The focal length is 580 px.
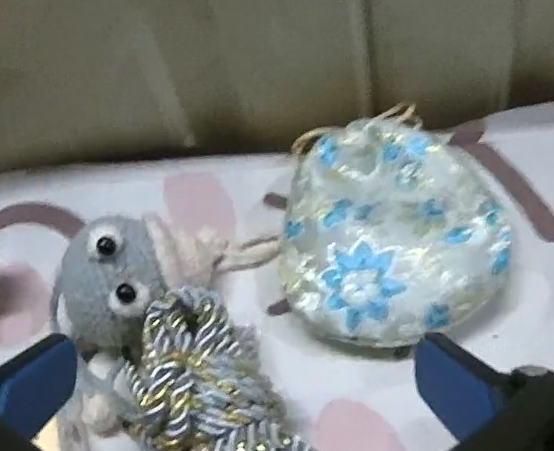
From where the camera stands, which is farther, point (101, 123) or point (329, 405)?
point (101, 123)

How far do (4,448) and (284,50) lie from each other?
209 millimetres

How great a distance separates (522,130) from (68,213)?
0.22 meters

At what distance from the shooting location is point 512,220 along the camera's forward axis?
0.746ft

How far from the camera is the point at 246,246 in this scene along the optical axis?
243 mm

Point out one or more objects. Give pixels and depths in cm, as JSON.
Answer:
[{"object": "mouse", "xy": [107, 288], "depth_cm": 19.6}]

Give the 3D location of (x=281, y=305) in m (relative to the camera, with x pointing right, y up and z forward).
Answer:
(0.002, -0.031, 0.226)

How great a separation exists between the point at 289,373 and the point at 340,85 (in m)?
0.13

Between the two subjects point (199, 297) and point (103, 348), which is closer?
point (199, 297)

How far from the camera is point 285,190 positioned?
0.848 feet

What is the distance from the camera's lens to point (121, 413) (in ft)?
0.66

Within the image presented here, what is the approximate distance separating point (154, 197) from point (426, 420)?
0.510 ft

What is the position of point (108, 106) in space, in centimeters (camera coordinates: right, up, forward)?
(-8.0, 5.6, 26.4)

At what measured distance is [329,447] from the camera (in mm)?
188

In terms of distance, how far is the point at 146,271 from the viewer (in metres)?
0.20

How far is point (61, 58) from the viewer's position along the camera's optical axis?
0.24m

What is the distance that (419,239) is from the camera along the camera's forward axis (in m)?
0.20
